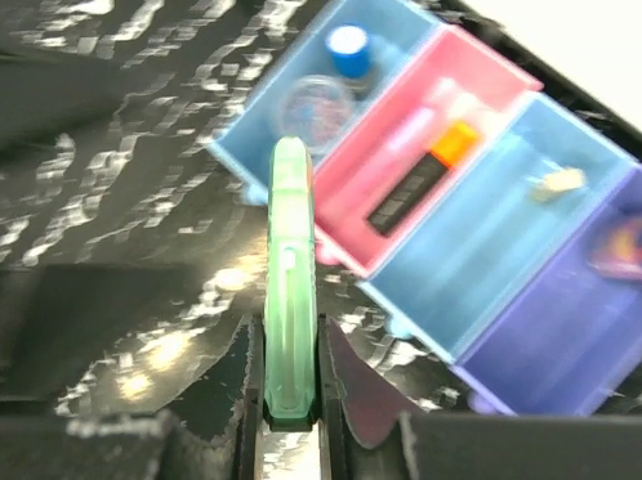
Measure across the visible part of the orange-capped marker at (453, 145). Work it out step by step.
True size: about 3.4 cm
Edge pixels: (440, 160), (471, 127)
Apparent size = sqrt((471 - 440)^2 + (160 - 127)^2) = 45 px
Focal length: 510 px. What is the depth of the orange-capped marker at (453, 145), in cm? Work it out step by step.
Distance = focal length * true size / apparent size = 510 * 3.4 / 45 = 38.5 cm
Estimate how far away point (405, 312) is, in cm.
38.8
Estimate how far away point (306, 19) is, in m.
0.441
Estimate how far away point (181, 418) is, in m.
0.076
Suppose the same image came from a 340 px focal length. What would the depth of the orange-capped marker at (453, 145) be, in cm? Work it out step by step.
Distance = focal length * true size / apparent size = 340 * 3.4 / 45 = 25.7 cm
